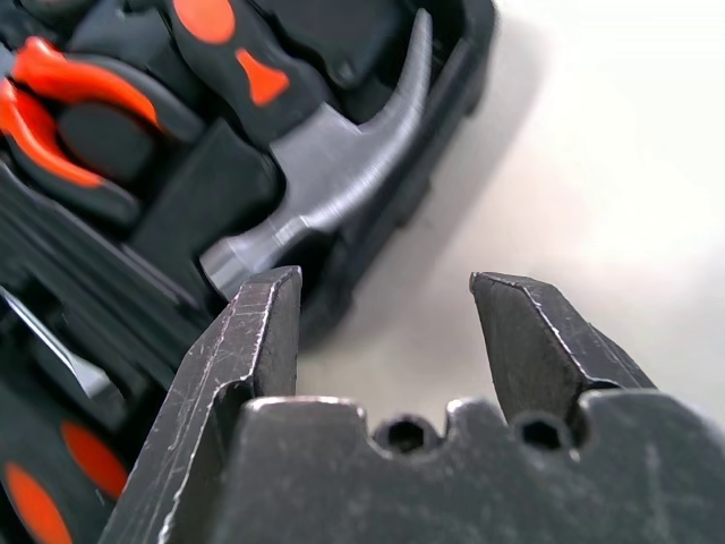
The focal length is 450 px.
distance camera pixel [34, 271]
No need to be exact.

148 millimetres

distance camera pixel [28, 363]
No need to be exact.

148 millimetres

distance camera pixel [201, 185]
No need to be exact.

136 millimetres

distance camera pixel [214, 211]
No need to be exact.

134 millimetres

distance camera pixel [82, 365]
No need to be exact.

140 millimetres

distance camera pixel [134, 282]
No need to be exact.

136 millimetres

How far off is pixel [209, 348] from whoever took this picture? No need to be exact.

71 millimetres

